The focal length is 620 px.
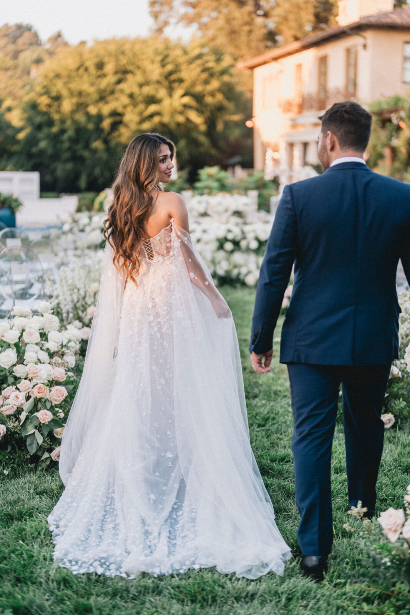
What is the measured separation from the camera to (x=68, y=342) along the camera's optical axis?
4066 millimetres

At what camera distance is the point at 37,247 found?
717 cm

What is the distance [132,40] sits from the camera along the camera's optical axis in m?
28.3

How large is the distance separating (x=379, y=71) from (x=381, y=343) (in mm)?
19521

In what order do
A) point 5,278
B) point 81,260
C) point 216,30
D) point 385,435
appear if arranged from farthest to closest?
point 216,30, point 81,260, point 5,278, point 385,435

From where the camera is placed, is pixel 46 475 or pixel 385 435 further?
pixel 385 435

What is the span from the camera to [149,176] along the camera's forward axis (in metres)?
3.14

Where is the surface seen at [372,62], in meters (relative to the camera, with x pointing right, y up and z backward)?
(5.33, 7.79, -19.66)

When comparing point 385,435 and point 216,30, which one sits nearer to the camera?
point 385,435

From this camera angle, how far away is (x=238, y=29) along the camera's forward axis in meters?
34.2

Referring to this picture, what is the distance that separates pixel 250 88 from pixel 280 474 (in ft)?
120

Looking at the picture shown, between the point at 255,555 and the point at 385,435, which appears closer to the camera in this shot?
the point at 255,555

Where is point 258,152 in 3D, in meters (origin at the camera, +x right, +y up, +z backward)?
(2.52, 7.37, -29.38)

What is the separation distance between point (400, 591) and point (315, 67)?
23889 millimetres

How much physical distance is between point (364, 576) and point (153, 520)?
0.94 meters

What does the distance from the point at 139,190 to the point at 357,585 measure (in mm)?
2051

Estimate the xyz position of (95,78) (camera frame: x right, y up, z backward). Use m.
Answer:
(-4.85, 10.16, -27.53)

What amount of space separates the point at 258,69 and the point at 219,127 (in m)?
3.37

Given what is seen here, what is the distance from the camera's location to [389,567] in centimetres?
227

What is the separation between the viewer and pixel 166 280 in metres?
3.25

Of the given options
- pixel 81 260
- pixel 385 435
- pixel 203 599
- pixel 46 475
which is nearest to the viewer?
pixel 203 599

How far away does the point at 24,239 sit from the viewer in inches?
307

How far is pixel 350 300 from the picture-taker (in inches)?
96.7
